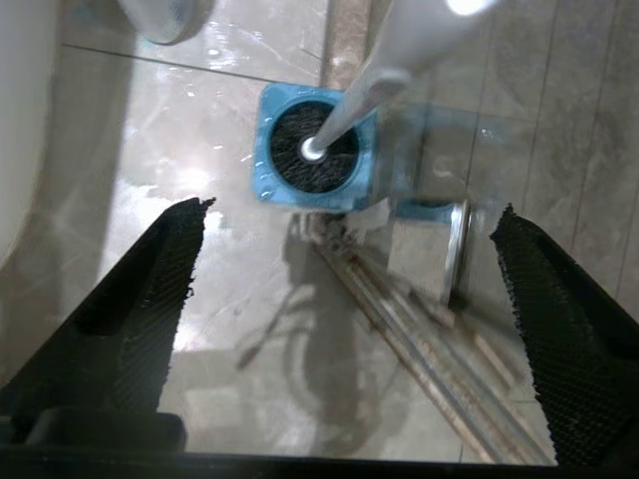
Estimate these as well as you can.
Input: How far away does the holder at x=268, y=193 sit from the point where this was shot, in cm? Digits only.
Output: 36.9
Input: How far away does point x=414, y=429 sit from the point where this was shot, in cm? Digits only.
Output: 60.4
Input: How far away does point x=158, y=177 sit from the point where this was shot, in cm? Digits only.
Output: 51.7
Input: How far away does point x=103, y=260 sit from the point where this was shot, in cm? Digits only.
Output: 51.5
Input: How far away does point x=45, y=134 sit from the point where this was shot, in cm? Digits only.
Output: 49.1
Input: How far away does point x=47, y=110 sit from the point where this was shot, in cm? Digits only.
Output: 48.5
